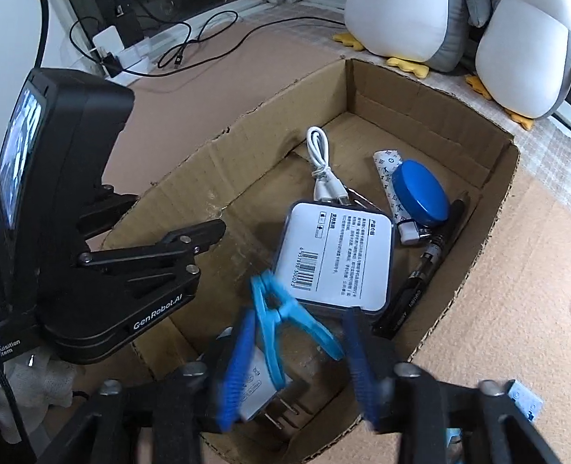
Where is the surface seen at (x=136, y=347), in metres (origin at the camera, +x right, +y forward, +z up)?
(-0.075, 0.121, -0.057)

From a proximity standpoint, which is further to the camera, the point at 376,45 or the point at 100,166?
the point at 376,45

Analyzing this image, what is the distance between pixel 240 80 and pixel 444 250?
0.309 meters

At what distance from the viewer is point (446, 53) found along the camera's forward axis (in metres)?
0.269

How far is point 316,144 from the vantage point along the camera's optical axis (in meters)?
0.221

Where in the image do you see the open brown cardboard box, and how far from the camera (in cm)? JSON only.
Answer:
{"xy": [491, 215], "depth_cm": 13.4}

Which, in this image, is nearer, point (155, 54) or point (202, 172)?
point (202, 172)

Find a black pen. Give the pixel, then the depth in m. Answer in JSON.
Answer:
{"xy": [426, 264], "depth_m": 0.168}

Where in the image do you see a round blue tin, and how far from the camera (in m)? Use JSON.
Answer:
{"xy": [421, 192], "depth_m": 0.172}

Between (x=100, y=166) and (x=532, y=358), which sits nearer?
(x=100, y=166)

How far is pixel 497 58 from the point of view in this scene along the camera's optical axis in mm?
214

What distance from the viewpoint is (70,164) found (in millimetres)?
65

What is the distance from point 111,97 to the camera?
0.228 feet

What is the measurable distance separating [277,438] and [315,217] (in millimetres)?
141

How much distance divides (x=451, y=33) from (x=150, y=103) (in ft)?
1.334

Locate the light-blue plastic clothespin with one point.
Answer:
[279, 318]

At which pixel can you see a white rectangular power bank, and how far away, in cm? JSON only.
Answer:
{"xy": [335, 260], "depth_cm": 16.5}

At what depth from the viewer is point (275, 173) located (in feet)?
0.783

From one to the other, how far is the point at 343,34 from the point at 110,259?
42.5 centimetres

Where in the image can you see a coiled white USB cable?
[321, 164]

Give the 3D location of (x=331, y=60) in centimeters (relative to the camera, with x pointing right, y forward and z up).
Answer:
(5.8, 32.9, 22.7)

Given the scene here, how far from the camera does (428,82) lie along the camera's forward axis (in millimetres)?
292

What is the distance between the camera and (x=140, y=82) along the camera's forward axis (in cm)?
39.1
